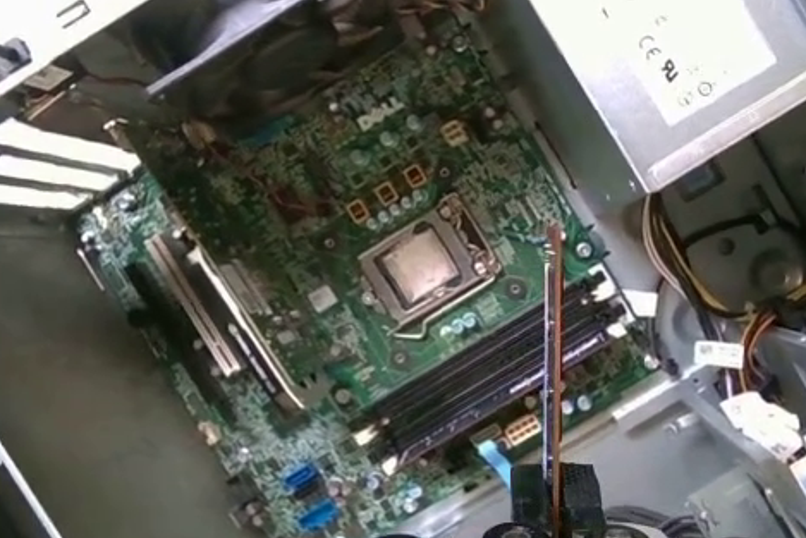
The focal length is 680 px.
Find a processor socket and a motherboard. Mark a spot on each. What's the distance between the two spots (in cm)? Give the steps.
Processor socket: at (433, 262), depth ≈ 37.4 cm
Motherboard: at (327, 274), depth ≈ 38.0 cm
Difference in the image plane ≈ 6.1 cm
Depth difference = 38.0 − 37.4 = 0.6 cm
Distance = √(difference in the image plane² + depth difference²) = √(6.1² + 0.6²) = 6.1 cm
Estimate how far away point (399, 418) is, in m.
0.376
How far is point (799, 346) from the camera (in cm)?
30.2
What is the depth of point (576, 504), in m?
0.143
